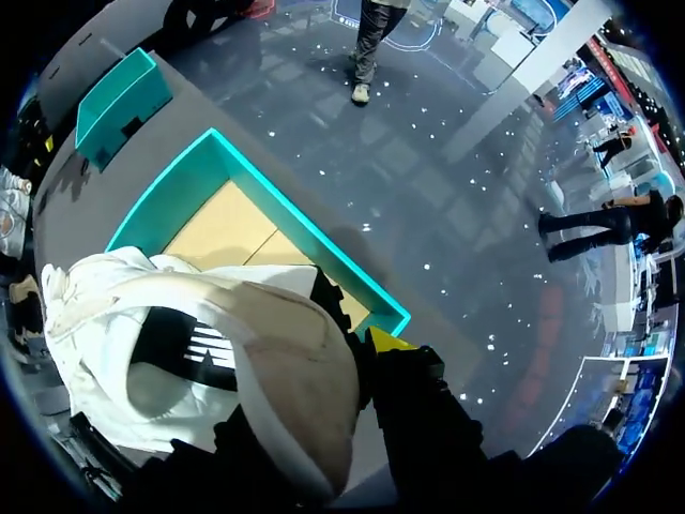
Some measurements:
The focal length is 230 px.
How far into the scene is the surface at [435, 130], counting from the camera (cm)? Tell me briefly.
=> Depth: 49.1 centimetres.
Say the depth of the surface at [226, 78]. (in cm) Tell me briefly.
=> 43.4 centimetres or so.
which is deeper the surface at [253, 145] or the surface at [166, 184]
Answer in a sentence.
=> The more distant is the surface at [253, 145].
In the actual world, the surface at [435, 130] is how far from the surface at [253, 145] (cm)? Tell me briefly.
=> Just about 43.3 centimetres.
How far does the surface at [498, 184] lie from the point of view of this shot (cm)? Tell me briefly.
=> Looks like 49.7 centimetres.
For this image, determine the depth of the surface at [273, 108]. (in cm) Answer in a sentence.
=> I'd say 43.2 centimetres.
